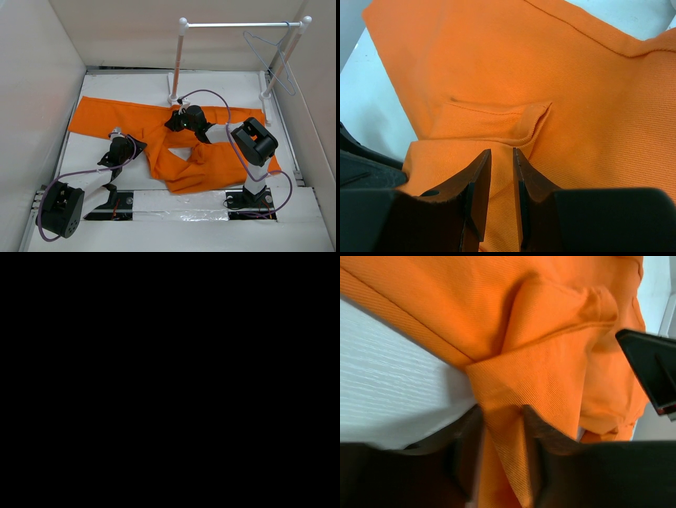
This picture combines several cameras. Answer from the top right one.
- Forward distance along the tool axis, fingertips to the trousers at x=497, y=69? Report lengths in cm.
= 12.4
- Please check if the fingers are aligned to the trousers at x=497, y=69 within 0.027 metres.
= Yes
